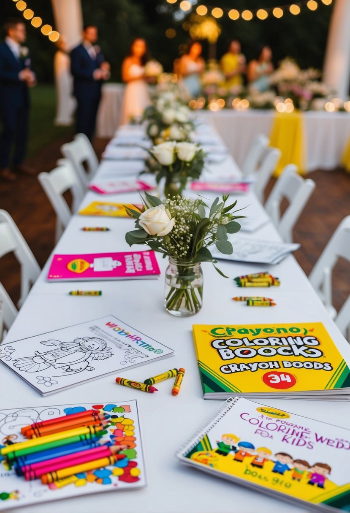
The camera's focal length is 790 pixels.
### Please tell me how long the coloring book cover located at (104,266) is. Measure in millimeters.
Maybe 272 mm.

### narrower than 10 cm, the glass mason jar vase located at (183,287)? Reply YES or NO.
YES

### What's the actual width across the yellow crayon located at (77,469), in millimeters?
About 13 mm.

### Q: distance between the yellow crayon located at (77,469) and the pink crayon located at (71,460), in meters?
0.018 m

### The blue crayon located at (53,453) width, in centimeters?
Approximately 1.2 cm.

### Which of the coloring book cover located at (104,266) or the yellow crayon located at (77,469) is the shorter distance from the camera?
Should be the yellow crayon.

